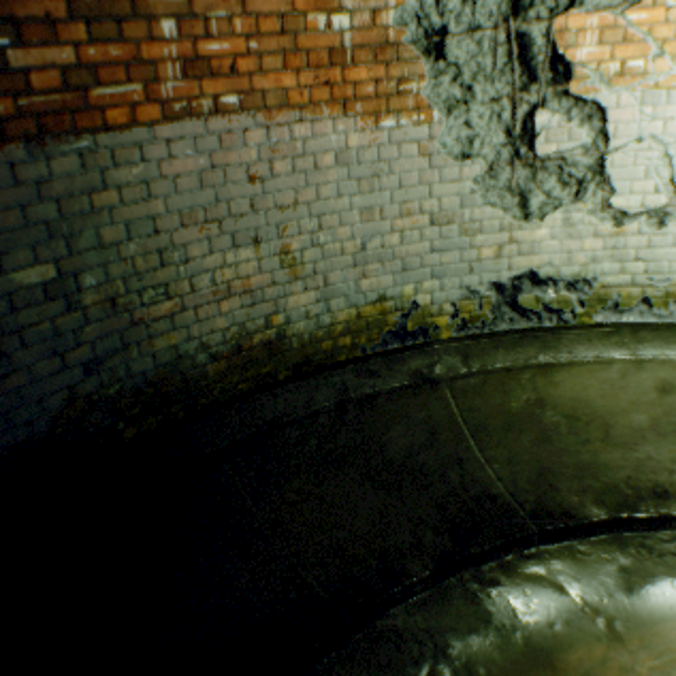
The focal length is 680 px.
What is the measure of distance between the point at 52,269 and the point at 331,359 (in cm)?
195

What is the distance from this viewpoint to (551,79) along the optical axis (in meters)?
4.42

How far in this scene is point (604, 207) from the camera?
186 inches

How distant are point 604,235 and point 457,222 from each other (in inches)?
41.3

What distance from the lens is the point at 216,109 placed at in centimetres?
382

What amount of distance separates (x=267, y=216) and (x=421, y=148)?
1107 mm

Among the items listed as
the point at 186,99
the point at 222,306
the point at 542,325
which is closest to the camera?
the point at 186,99

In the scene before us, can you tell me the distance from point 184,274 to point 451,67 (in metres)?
2.06

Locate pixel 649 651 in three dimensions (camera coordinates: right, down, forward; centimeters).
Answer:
(146, 148, 306)

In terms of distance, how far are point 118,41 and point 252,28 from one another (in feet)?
2.46

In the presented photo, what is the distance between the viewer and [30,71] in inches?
124

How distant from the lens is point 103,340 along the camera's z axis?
3.67 metres

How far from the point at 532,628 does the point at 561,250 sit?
8.69 ft

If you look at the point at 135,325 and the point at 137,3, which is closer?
the point at 137,3

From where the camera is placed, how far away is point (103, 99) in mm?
3405

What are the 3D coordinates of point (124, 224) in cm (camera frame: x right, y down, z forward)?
(-111, -57, 363)

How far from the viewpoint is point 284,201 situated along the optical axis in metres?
4.19

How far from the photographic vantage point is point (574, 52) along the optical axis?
4.35 m

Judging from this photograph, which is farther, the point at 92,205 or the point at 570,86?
the point at 570,86

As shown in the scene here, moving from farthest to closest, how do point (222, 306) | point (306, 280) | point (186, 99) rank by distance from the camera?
point (306, 280) → point (222, 306) → point (186, 99)

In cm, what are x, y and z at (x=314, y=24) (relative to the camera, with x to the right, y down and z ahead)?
(-13, -172, 395)

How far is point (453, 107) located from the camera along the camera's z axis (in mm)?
4409

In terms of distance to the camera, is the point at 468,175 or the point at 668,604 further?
the point at 468,175
